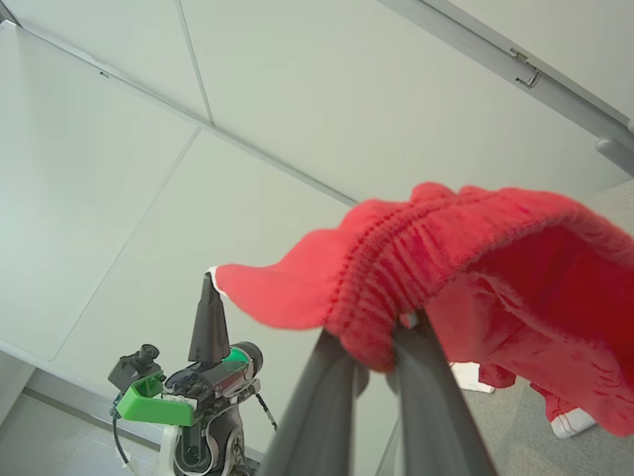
Which of these is closer to the viewer: the point at column 584, row 443 or the point at column 483, row 173?
the point at column 584, row 443

depth check: the point at column 399, row 92 vs the point at column 615, row 214, which is farther
the point at column 399, row 92

What's the spatial distance between the point at column 190, row 163 and the point at column 584, row 443?
about 114 cm

hey which is further back, the point at column 474, row 135 or the point at column 190, row 163
the point at column 190, row 163

How far does the camera sit from the point at column 150, row 65?
about 113 cm

